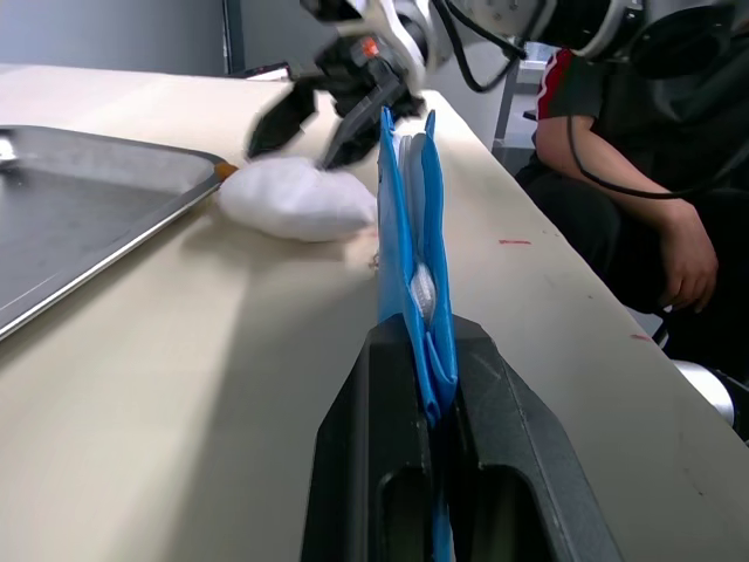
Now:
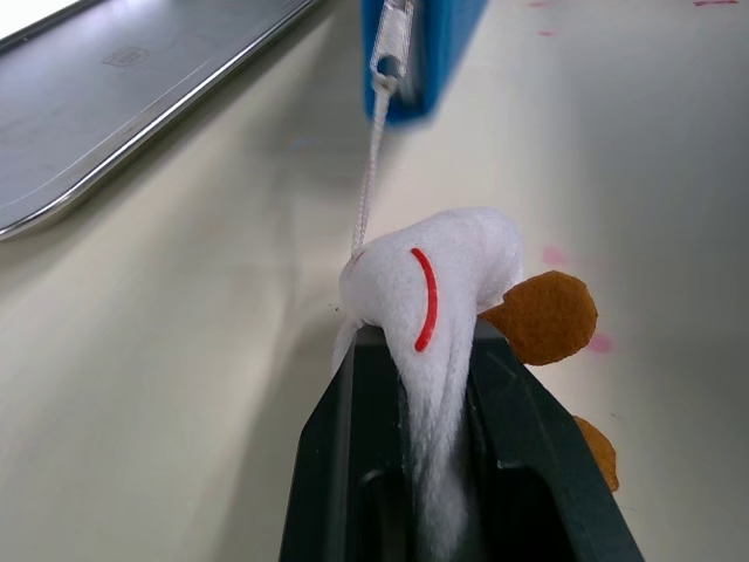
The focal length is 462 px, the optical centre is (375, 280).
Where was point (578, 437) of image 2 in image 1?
on the gripper
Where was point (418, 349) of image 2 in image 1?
moved
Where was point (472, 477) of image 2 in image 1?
on the gripper
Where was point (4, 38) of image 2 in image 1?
out of view
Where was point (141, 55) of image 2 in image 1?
out of view
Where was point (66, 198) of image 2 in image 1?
out of view
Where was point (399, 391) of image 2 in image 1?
on the gripper
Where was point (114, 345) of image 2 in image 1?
out of view
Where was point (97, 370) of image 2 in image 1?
out of view
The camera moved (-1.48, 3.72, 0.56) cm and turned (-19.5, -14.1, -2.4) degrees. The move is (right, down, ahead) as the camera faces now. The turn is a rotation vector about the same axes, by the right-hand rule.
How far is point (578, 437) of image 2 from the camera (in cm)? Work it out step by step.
In image 1: it moves with the camera, so can't triangulate
Estimated depth ≈ 6.0 cm
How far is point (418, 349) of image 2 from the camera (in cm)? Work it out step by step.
In image 1: it moved, so can't triangulate
Estimated depth ≈ 6.5 cm
